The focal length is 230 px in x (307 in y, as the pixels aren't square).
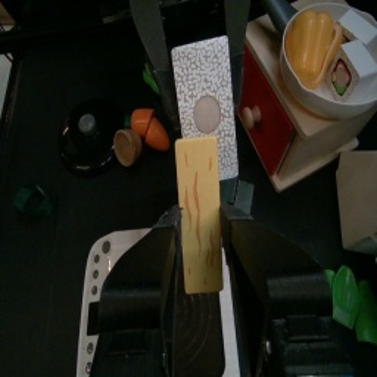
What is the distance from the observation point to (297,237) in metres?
0.352

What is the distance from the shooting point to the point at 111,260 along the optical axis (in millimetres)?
343
